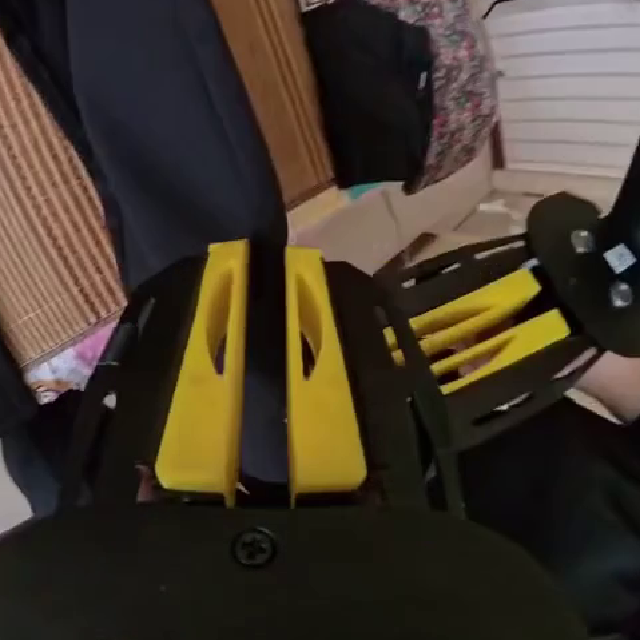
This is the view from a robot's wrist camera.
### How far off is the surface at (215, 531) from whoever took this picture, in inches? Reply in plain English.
The distance from the camera to the surface at (215, 531) is 2 in.

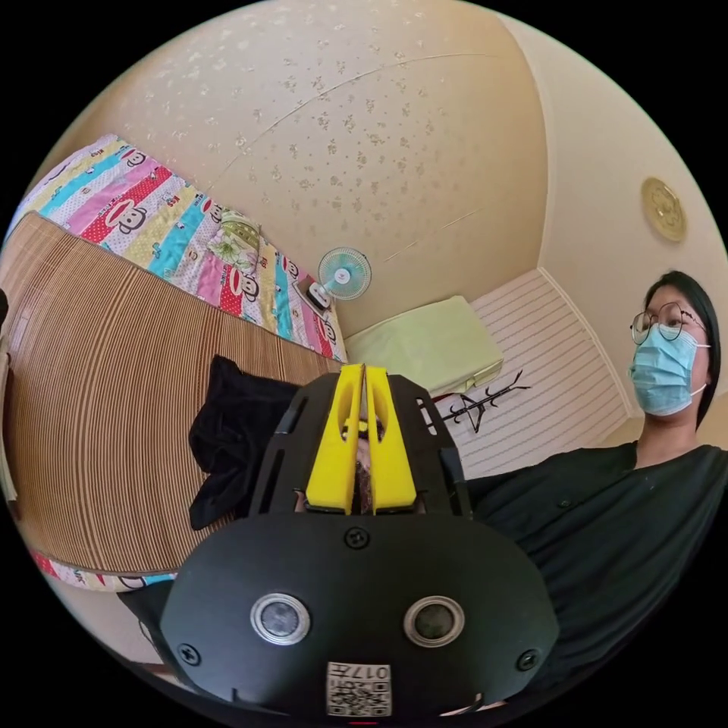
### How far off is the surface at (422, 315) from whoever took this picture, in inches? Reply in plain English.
The distance from the camera to the surface at (422, 315) is 85 in.

